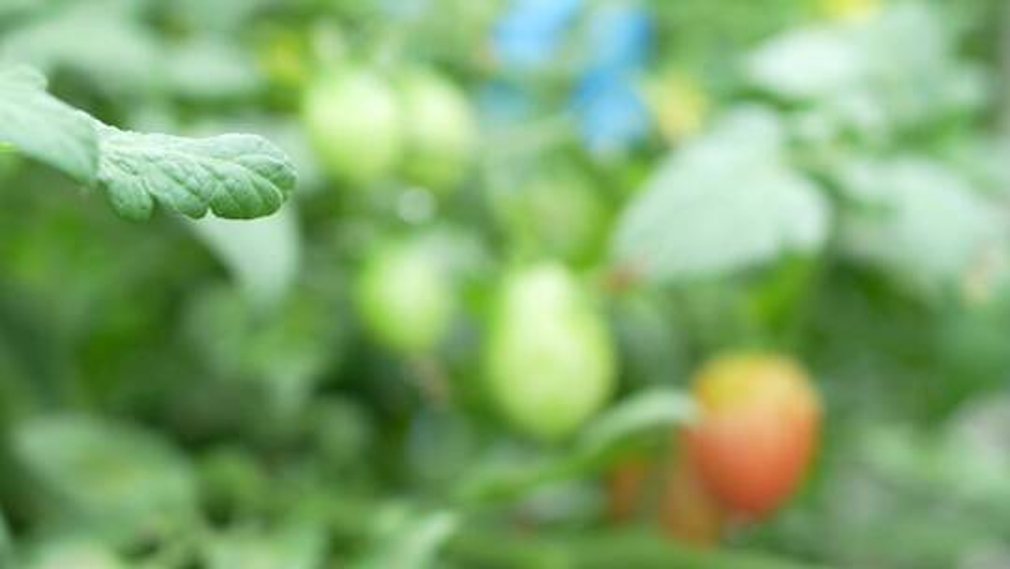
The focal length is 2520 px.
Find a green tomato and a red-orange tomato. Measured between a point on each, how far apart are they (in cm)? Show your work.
Green tomato: pixel (548, 352), depth ≈ 75.0 cm
Red-orange tomato: pixel (752, 431), depth ≈ 81.9 cm
Offset in the image plane ≈ 7.3 cm
Depth offset = 81.9 - 75.0 = 6.9 cm
Distance = sqrt(offset in the image plane^2 + depth offset^2) = sqrt(7.3^2 + 6.9^2) = 10.0 cm
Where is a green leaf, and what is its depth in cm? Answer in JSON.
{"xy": [722, 206], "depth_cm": 76.6}
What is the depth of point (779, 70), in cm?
84.1
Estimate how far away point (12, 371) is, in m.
0.80
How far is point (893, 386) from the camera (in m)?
0.94
